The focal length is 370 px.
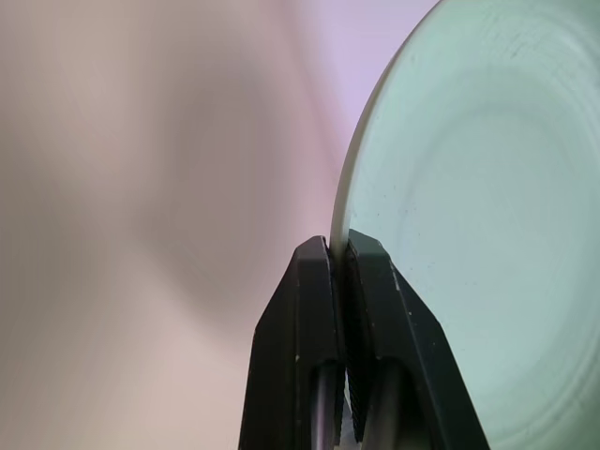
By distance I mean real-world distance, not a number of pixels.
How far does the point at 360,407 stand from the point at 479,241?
0.288 feet

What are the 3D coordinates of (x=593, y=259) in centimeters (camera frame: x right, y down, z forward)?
(13.2, 1.5, 16.1)

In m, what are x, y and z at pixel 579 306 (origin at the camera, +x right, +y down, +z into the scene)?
(0.124, 0.035, 0.160)

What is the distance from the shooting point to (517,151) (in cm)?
14.3

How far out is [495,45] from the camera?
0.131 metres

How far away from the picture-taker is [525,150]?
0.145 metres

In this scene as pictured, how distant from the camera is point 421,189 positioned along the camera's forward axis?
12.2cm

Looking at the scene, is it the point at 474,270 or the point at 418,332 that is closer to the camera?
the point at 418,332

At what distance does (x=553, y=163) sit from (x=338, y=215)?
0.399 ft

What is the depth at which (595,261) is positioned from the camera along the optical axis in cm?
16.2

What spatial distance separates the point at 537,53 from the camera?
14.2 centimetres

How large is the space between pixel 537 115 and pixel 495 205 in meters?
0.045

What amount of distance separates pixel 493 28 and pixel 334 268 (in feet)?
0.360

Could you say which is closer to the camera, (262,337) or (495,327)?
(262,337)

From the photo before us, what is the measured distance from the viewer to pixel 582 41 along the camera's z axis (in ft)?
0.483

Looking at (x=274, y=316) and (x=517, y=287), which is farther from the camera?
(x=517, y=287)

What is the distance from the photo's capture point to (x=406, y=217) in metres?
0.119

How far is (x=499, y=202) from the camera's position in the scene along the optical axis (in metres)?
0.137

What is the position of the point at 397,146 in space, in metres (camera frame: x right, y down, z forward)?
(0.032, -0.024, 0.114)

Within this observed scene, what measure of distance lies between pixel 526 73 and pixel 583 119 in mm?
39

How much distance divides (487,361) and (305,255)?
4.03 inches
